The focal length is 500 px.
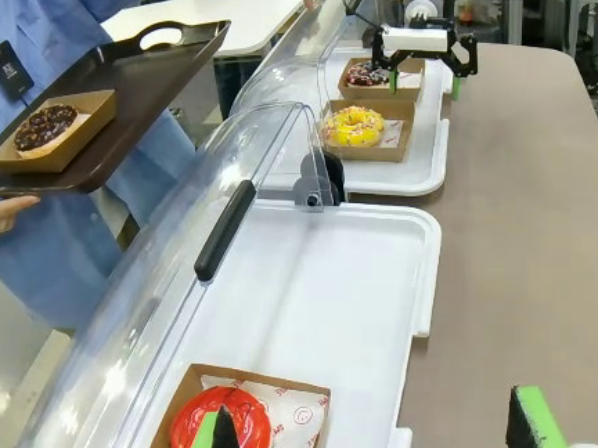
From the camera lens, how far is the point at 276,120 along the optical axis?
1.599 feet

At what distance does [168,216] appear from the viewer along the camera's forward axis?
422 millimetres

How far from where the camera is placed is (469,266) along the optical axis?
543 mm

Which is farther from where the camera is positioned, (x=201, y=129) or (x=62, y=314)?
(x=201, y=129)

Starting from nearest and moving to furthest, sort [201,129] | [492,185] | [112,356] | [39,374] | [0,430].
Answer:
[112,356], [492,185], [0,430], [39,374], [201,129]

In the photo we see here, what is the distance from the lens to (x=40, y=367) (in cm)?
161.6

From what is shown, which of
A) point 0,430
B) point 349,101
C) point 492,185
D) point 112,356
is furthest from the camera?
point 0,430

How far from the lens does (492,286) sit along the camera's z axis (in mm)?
517

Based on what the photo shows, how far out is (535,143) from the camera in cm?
69.6

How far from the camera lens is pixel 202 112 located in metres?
1.956

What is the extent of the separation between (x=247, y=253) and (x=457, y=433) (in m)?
0.318

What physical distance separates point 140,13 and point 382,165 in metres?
1.392

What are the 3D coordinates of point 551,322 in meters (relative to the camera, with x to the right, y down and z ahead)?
(0.262, 0.100, 0.468)

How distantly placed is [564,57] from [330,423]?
88.0 cm

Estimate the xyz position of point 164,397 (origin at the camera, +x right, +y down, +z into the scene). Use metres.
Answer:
(-0.137, 0.172, 0.471)

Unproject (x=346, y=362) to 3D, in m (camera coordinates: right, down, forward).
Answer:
(0.046, 0.134, 0.472)

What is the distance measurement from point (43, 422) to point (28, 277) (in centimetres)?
38.2

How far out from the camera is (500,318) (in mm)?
484

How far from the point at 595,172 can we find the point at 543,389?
0.372 meters

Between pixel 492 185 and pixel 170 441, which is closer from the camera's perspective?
pixel 170 441

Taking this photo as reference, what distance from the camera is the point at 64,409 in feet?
0.993

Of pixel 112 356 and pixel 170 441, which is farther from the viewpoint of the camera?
pixel 170 441

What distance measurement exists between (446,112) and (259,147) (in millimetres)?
443
